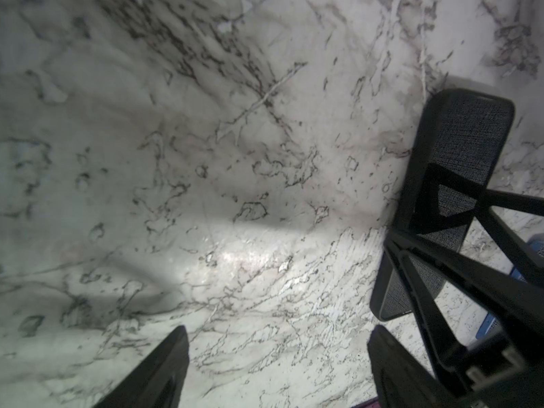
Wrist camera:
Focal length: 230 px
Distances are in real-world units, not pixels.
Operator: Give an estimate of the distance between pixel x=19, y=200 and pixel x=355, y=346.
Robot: 21.3 cm
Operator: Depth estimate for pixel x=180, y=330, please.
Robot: 9.1 cm
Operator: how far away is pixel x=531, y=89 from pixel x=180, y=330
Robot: 26.9 cm
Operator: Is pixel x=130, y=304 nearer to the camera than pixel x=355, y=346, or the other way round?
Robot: Pixel x=130, y=304
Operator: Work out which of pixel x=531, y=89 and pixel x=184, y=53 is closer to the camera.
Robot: Pixel x=184, y=53
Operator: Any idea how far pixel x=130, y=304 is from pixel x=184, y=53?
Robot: 9.2 cm
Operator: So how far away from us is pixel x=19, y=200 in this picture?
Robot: 7.1 cm
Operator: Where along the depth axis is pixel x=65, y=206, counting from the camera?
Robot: 7.6 cm
